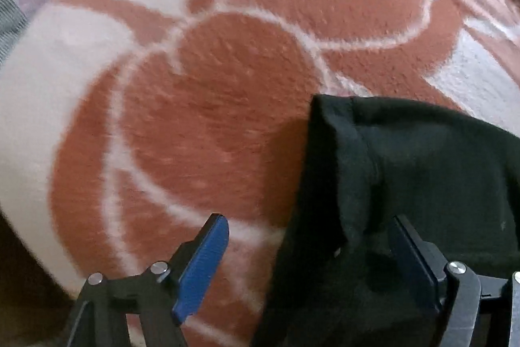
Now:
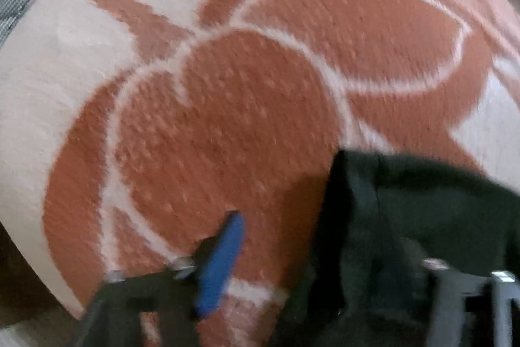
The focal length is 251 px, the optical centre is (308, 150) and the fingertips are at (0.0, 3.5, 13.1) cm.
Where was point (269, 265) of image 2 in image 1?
[263, 203]
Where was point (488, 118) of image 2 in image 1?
[464, 68]
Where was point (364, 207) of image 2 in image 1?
[346, 141]
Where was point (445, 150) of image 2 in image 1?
[423, 94]
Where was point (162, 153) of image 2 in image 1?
[161, 116]
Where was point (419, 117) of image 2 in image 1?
[392, 68]
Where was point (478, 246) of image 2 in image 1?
[475, 180]
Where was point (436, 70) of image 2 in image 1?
[406, 29]
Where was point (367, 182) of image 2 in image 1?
[346, 120]
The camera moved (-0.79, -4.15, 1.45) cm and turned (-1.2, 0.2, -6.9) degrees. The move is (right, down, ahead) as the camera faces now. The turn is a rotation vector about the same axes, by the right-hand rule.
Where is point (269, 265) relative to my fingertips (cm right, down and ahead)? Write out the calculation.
In image 1: (263, 203)
Lens distortion: too large to triangulate
Estimated depth ≈ 13.9 cm
Right of the camera ≈ -2.3 cm
Down from the camera ≈ 6.9 cm
Offset = (right, down, depth) - fingertips = (-2.3, 6.9, 13.9) - (0.0, 3.5, 13.1) = (-2.3, 3.4, 0.8) cm
Is that point where the fingertips would close? no
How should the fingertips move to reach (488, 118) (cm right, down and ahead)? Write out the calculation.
In image 1: (464, 68)
Lens distortion: too large to triangulate
Estimated depth ≈ 22.2 cm
Right of the camera ≈ 19.7 cm
Down from the camera ≈ -3.6 cm
Offset = (right, down, depth) - fingertips = (19.7, -3.6, 22.2) - (0.0, 3.5, 13.1) = (19.7, -7.1, 9.1) cm
Is that point where the fingertips would close? no
